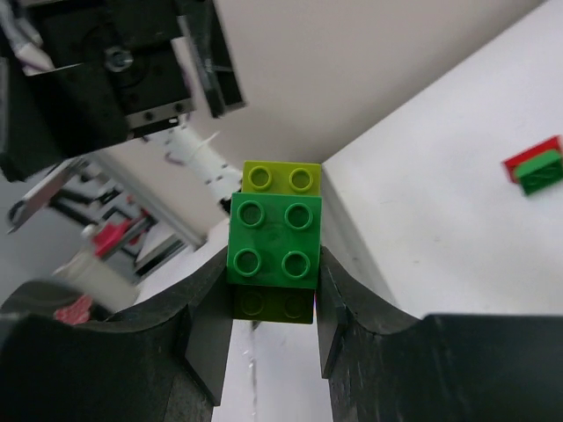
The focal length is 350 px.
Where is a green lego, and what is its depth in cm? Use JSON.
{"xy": [262, 176], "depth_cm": 13.8}
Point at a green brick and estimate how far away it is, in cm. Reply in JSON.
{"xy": [274, 235], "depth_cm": 12.1}
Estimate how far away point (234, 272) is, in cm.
12.0
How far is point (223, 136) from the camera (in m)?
0.791
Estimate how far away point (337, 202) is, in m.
0.643
